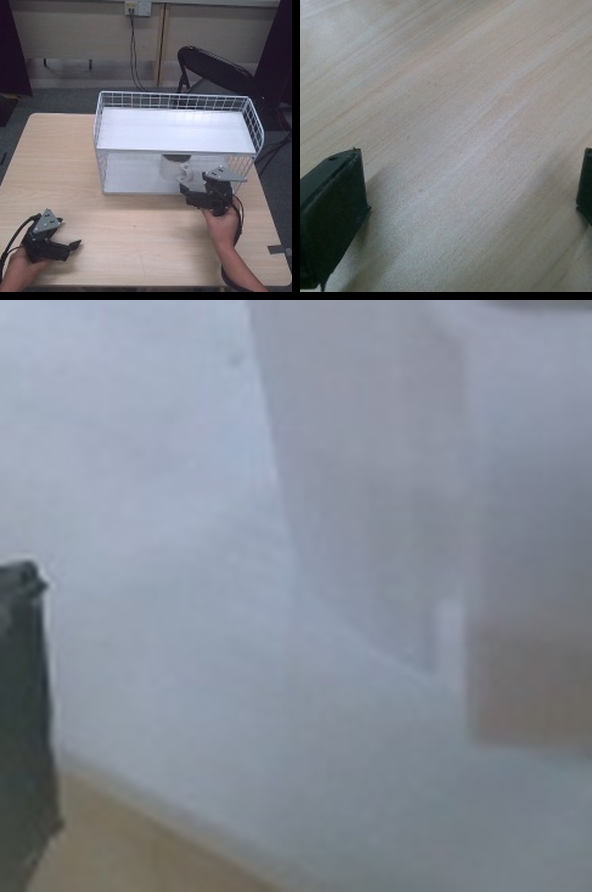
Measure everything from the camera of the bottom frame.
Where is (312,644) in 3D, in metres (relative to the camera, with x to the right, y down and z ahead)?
(0.003, 0.008, 0.201)

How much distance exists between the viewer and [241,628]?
20.5 centimetres

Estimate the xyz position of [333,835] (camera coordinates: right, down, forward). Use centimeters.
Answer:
(0.6, 3.5, 17.6)

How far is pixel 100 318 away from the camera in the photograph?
10.72 inches

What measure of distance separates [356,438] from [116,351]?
0.388ft

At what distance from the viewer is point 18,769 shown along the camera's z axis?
0.307 ft

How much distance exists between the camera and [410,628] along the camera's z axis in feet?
0.614

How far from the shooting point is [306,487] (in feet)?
0.588

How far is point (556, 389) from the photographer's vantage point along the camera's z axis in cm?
10.8

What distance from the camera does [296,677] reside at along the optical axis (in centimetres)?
19.7

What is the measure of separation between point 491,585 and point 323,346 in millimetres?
48

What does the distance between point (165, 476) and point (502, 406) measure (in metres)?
0.133

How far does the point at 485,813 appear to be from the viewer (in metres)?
0.176

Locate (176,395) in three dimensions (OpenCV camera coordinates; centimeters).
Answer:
(-2.5, -4.3, 25.0)

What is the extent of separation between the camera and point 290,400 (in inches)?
6.53

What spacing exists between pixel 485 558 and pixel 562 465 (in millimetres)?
12

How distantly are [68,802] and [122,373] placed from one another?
0.098 m

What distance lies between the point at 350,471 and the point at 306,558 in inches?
1.47
